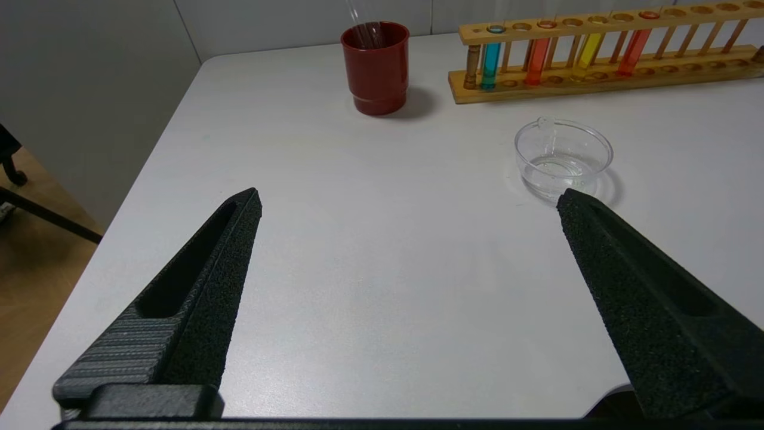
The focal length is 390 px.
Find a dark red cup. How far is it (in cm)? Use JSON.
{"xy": [375, 66], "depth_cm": 44.4}
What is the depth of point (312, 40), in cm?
65.6
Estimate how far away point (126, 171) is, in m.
0.858
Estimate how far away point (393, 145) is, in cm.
44.7
